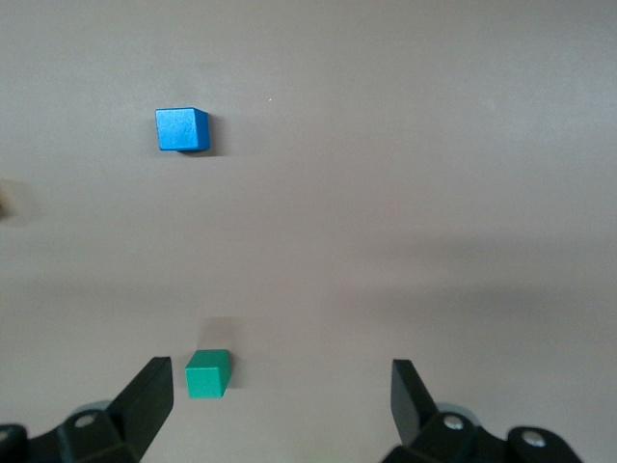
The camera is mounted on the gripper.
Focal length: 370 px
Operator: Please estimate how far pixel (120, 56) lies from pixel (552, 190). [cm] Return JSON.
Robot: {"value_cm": 60.2}
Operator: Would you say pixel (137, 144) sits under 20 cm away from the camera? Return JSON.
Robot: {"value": false}
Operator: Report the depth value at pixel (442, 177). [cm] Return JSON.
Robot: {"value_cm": 50.3}
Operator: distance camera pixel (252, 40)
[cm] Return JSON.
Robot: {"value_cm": 47.4}
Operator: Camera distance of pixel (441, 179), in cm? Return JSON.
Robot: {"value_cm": 50.4}
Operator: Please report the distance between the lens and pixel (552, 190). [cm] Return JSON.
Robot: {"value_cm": 50.3}
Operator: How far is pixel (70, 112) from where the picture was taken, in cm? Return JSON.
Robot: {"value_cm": 49.8}
